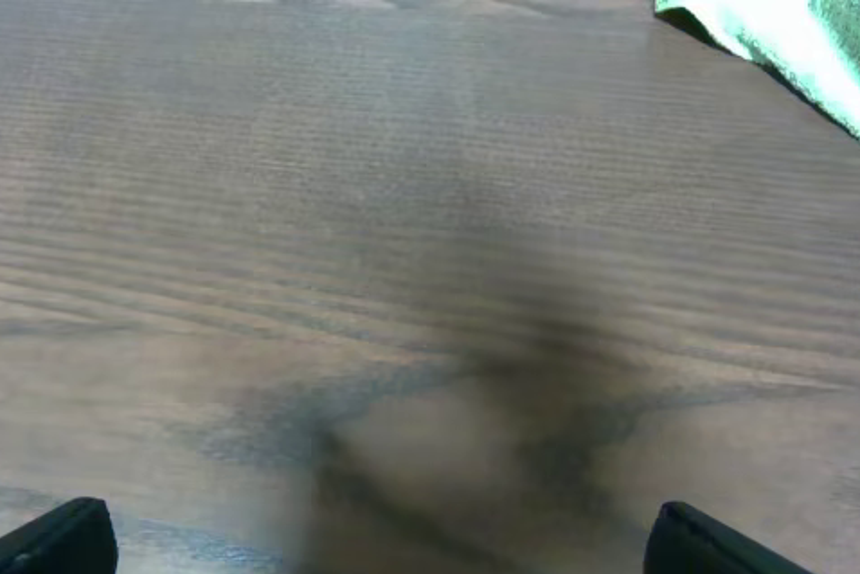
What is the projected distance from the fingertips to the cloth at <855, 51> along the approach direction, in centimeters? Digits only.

19.2

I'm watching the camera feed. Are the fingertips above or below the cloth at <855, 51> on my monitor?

below

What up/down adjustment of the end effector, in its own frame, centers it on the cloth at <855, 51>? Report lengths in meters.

up: 0.069

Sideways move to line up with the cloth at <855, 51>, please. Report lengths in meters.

right: 0.198

